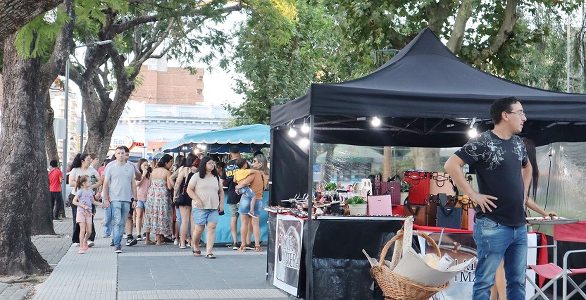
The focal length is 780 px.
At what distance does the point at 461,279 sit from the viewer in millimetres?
8328

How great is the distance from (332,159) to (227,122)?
5649 centimetres

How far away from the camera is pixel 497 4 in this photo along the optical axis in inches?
768

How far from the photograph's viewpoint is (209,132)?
19.2 metres

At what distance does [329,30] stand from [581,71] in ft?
24.9

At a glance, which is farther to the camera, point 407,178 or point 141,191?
point 141,191

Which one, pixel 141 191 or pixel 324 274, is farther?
pixel 141 191

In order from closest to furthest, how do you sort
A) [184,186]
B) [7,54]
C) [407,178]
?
[407,178] < [7,54] < [184,186]

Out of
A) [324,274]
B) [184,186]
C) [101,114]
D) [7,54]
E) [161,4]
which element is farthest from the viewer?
[101,114]

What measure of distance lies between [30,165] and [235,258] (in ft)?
12.4

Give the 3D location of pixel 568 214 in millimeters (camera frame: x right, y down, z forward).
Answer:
(3692, 866, 10500)

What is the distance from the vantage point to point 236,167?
16234 mm

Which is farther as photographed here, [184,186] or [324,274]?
[184,186]

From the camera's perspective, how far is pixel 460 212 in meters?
9.26

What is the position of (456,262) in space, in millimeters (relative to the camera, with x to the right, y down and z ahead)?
(1746, 1202, 8391)

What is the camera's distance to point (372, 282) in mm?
8484

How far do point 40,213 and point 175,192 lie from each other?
4.79 m

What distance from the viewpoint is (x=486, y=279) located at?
6320mm

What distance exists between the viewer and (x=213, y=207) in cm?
1274

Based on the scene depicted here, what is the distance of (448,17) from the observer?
1934 cm

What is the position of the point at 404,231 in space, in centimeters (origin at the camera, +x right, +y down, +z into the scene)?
(99, 72, 697)

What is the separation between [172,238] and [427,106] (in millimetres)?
9777

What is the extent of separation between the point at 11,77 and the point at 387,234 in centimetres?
642
